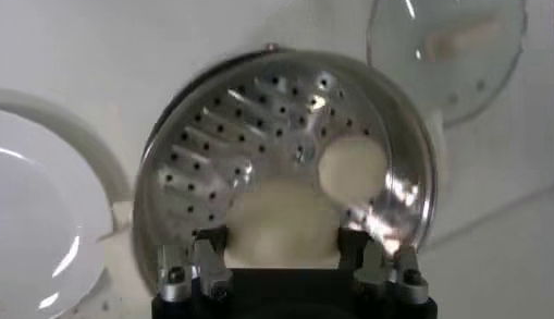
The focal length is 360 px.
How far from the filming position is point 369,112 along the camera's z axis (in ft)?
1.324

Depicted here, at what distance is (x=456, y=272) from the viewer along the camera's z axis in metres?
0.608

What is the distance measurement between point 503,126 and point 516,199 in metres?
0.161

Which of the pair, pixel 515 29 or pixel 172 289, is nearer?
pixel 172 289

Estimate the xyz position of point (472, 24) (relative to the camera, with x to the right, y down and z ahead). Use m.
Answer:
(0.317, -0.219, 0.589)

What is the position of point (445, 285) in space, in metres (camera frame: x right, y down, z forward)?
(0.270, 0.202, 0.589)

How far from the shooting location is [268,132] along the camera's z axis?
37.9 cm

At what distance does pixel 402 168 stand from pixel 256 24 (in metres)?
0.272

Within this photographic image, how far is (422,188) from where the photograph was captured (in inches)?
14.97

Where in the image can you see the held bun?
(283,227)

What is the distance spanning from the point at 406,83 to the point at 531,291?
355mm

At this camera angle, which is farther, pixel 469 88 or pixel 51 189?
pixel 469 88

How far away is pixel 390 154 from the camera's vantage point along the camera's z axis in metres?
0.416

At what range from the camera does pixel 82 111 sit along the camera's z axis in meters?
0.457

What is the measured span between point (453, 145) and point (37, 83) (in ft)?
2.122

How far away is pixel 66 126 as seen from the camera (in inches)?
17.95

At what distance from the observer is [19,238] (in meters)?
0.471

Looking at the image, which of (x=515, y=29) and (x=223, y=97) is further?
(x=515, y=29)
